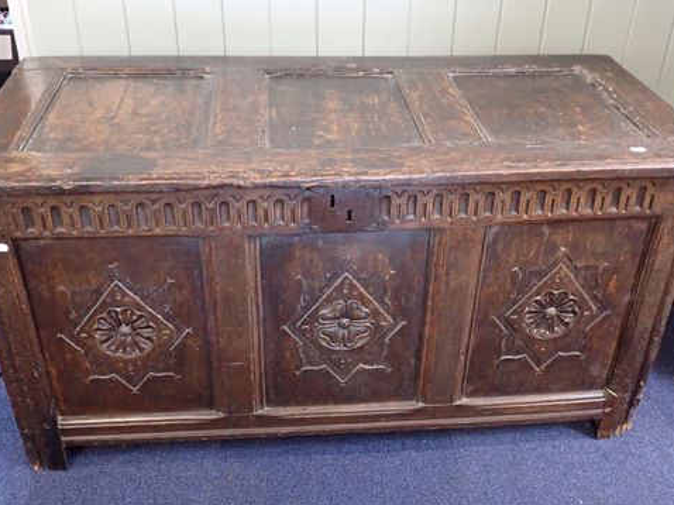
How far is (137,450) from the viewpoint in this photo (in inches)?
67.7

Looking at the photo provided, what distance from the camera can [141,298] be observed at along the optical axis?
1.44m

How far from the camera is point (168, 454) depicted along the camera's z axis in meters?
1.71

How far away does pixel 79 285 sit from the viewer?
1.41 meters

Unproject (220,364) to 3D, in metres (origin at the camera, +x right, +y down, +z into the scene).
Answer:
(-0.25, 0.24, 1.54)

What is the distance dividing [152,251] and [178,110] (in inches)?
13.4

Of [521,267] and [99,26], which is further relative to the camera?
[99,26]

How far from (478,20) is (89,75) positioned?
1.00 m

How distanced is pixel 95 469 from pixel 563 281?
45.3 inches

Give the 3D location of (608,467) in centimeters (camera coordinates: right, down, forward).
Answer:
(65, 51, 170)

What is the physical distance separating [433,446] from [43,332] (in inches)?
36.9

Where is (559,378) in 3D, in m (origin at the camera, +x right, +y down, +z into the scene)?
(0.52, 0.30, 1.67)

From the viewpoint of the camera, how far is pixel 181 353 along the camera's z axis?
1528 mm

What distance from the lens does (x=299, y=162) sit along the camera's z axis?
1.32 metres

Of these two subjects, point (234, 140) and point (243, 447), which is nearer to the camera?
point (234, 140)

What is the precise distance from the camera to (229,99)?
1569 mm

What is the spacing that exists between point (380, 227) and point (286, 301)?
26cm

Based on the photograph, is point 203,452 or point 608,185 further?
point 203,452

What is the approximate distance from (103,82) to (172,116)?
277 millimetres

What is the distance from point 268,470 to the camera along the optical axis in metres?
1.68

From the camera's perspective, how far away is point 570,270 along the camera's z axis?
4.91 ft
